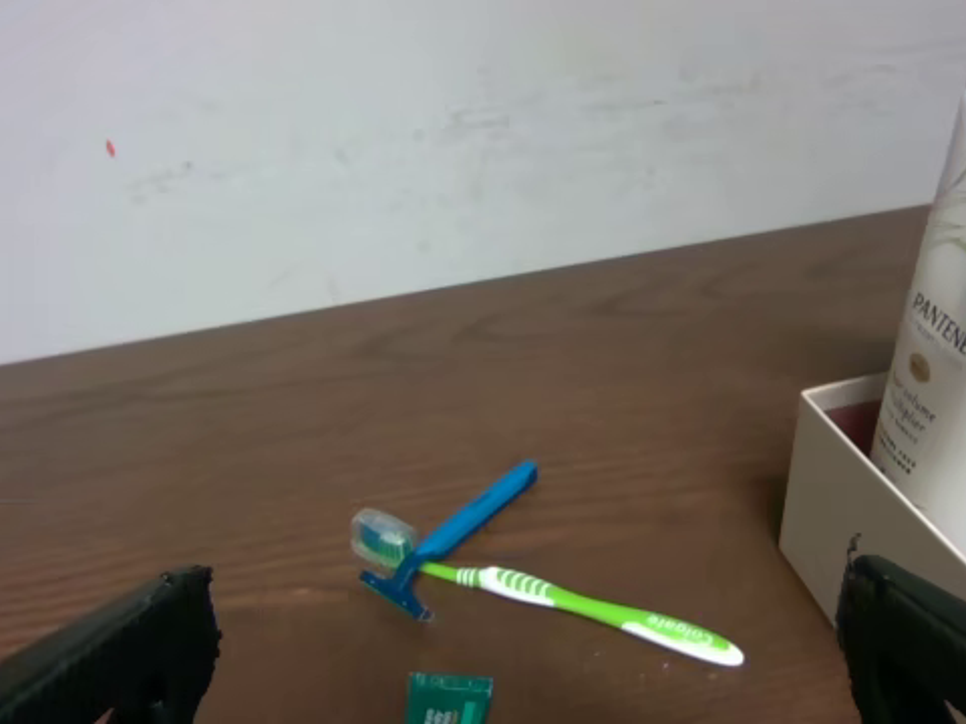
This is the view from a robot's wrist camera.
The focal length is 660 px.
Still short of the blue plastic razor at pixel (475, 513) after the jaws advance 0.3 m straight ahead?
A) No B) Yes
A
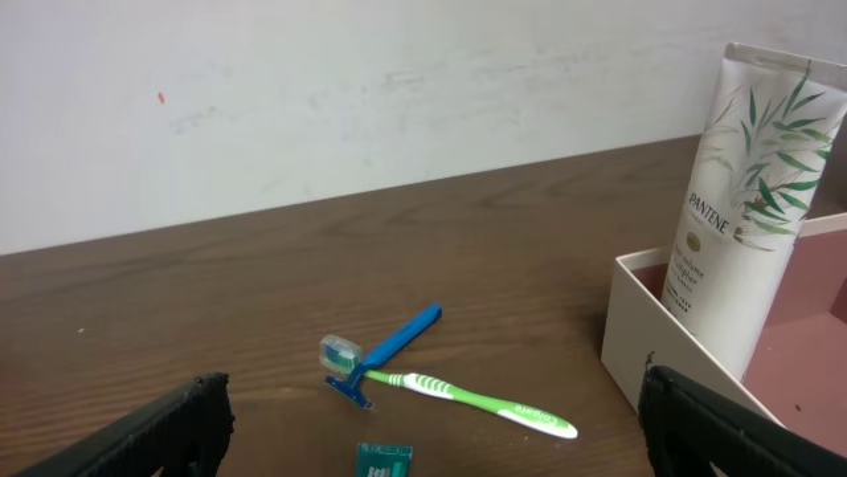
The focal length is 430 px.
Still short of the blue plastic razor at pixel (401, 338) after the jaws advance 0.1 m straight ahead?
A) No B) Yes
B
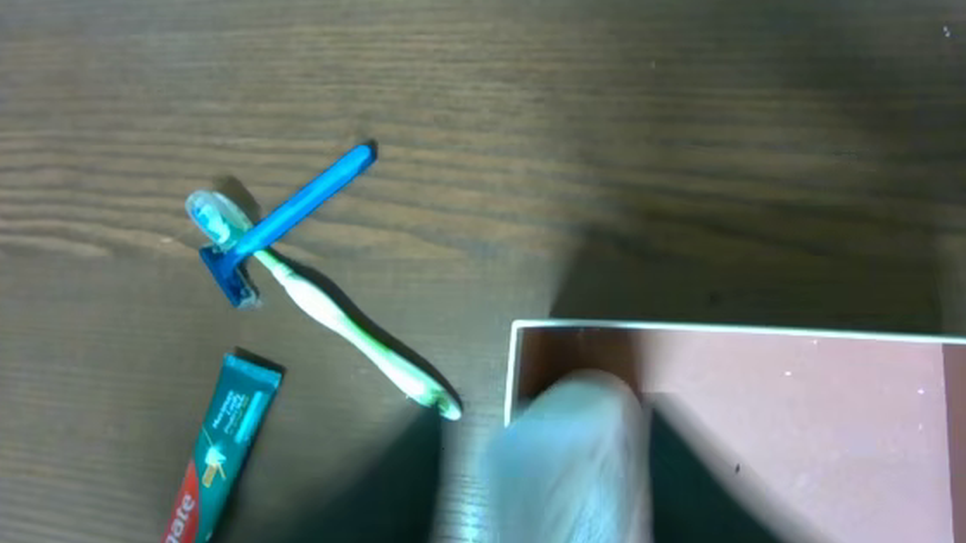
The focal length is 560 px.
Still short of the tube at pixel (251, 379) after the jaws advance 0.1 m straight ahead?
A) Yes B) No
A
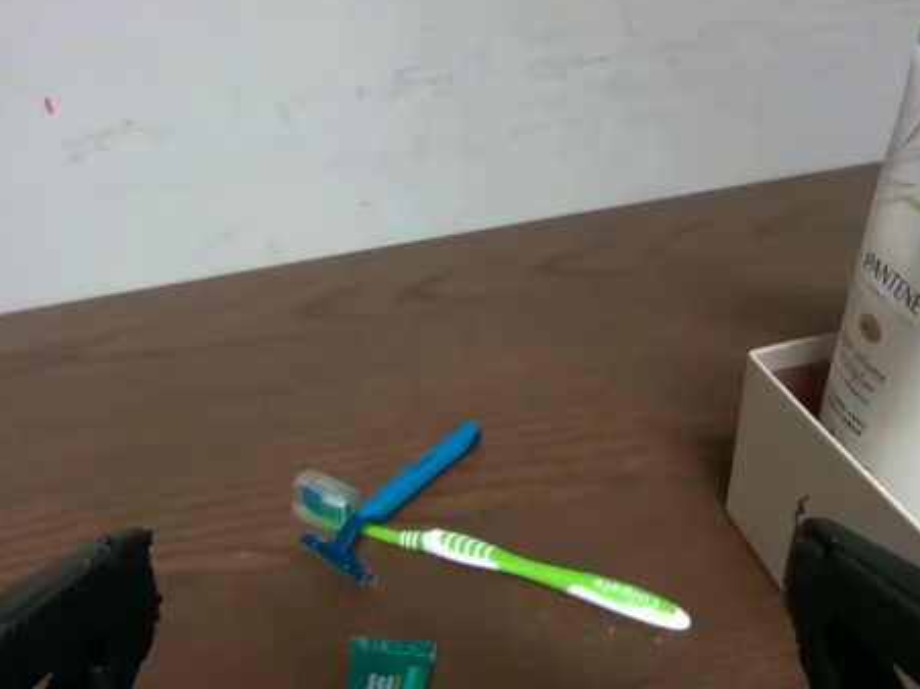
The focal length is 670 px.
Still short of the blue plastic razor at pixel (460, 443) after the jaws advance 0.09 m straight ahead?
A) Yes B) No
A
